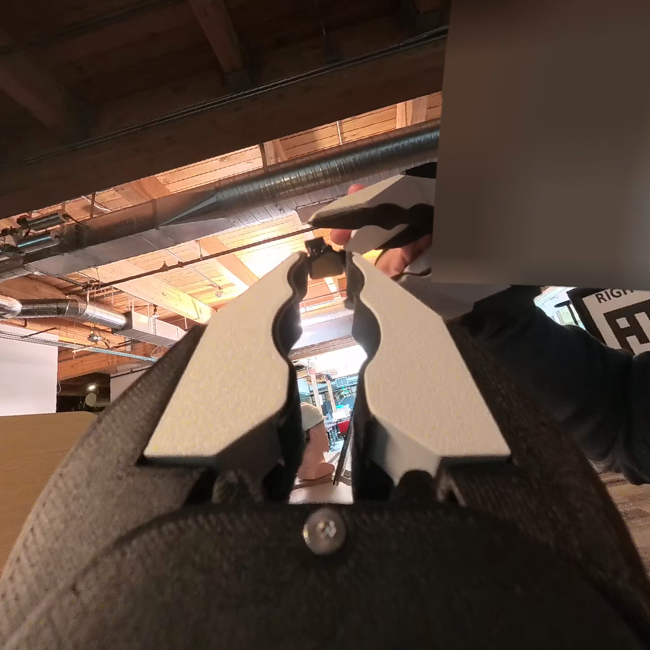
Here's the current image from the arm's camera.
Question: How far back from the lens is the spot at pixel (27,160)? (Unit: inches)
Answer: Close to 95.2 in.

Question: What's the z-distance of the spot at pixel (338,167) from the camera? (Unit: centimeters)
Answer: I'd say 251.8 cm.

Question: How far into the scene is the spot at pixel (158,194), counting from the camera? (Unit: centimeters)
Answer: Close to 328.7 cm.

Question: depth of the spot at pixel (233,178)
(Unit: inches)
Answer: Its depth is about 102.0 in.

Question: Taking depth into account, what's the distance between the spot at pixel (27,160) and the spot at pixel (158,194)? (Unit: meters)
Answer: I'd say 1.013 m.

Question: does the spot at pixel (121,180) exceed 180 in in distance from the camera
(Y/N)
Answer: N.

